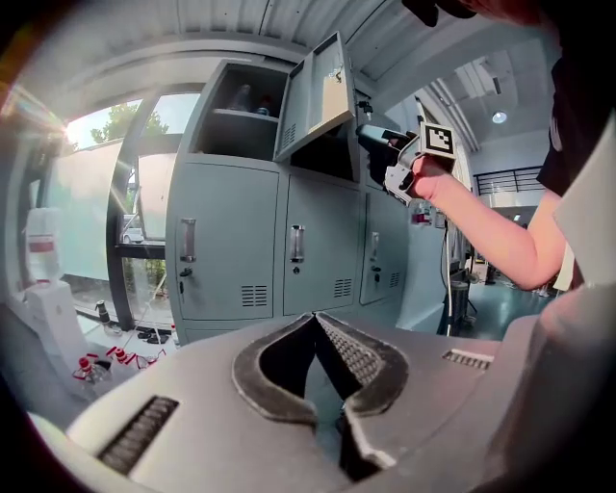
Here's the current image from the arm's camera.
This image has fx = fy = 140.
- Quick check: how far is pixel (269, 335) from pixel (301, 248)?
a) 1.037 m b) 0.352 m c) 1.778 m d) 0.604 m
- b
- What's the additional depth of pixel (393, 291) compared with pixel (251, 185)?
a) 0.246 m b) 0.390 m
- a
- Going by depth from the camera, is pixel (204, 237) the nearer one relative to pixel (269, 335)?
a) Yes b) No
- b
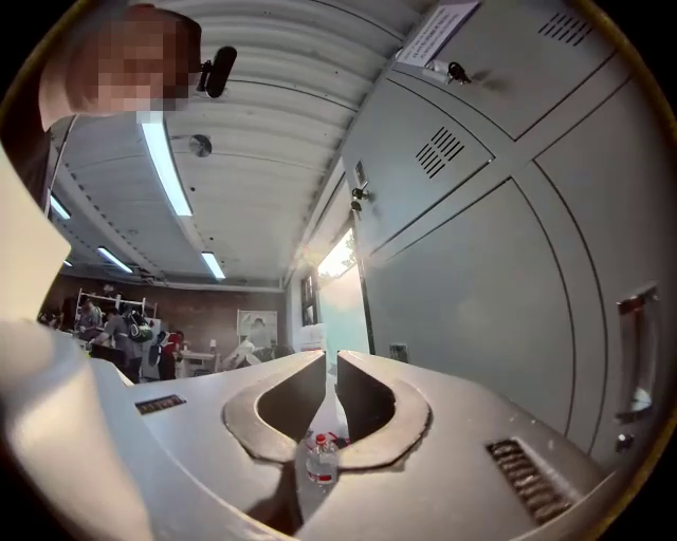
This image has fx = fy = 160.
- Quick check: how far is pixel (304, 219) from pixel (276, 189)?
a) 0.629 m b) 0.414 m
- a
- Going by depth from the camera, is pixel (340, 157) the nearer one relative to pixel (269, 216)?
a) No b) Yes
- b
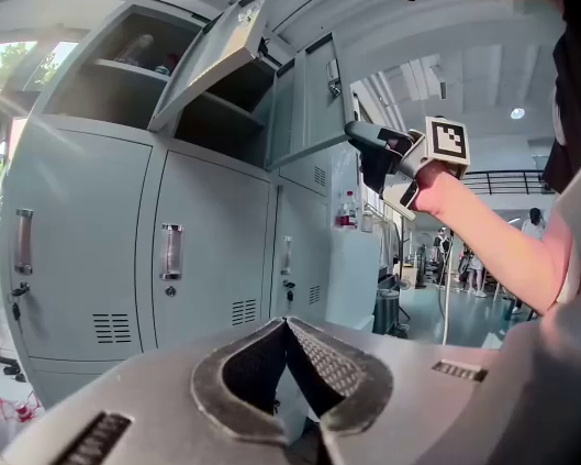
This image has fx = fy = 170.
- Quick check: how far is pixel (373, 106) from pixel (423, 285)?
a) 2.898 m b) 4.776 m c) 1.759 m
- b
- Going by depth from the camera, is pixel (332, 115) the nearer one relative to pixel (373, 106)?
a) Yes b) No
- a
